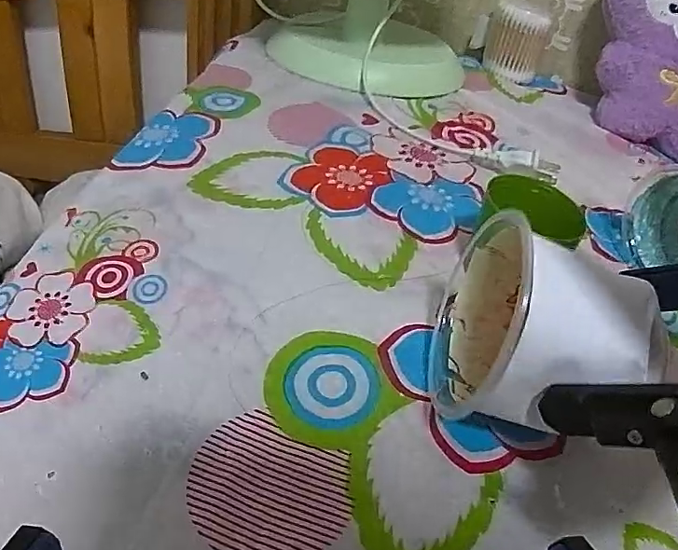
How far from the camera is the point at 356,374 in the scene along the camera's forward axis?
226 millimetres

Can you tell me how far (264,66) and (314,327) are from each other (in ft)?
0.959

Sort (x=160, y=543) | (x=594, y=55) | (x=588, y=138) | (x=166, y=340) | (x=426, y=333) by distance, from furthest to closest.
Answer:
1. (x=594, y=55)
2. (x=588, y=138)
3. (x=426, y=333)
4. (x=166, y=340)
5. (x=160, y=543)

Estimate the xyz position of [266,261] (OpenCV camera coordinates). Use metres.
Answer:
(-0.034, -0.007, 0.269)

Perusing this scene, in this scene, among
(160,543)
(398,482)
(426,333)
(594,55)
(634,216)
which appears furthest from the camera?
(594,55)

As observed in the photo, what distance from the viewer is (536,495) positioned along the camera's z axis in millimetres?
195

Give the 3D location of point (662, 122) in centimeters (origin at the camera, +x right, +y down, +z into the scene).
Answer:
(29.3, -14.9, 45.1)

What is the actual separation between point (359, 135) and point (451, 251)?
11.9 cm

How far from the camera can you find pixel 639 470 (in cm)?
21.0

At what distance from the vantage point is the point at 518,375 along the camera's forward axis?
0.174 meters

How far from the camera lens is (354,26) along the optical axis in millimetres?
456

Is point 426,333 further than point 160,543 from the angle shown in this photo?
Yes

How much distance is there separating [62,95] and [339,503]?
65.7 centimetres

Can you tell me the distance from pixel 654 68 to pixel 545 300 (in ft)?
1.294

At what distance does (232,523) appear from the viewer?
0.171 meters

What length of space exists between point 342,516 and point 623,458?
0.126 m

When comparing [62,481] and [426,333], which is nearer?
[62,481]

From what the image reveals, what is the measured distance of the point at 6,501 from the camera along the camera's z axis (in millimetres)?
159

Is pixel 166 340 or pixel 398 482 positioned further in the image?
pixel 166 340

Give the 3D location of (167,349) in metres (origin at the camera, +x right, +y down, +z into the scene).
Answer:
(-0.069, 0.029, 0.221)

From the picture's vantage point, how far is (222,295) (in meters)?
0.247

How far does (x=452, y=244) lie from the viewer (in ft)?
0.987

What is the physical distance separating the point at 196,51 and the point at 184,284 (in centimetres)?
40.3
